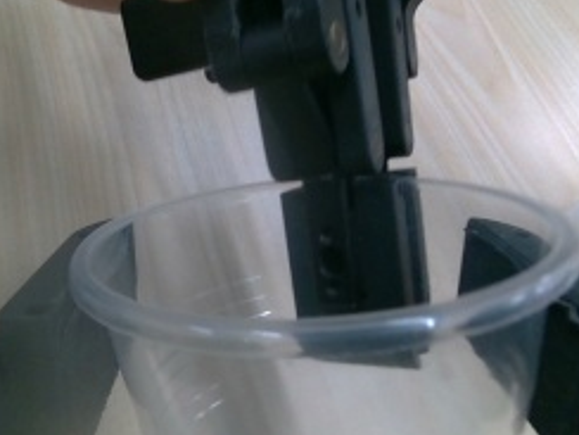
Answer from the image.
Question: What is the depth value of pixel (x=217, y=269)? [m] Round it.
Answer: 0.13 meters

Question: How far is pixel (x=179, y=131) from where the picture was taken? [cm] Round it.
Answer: 20 centimeters

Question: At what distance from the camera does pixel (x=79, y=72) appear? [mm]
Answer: 205 millimeters

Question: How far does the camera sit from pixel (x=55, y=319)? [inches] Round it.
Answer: 3 inches

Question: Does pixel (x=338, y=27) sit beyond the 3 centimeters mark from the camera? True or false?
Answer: true

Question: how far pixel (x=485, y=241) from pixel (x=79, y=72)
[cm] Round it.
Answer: 18 centimeters

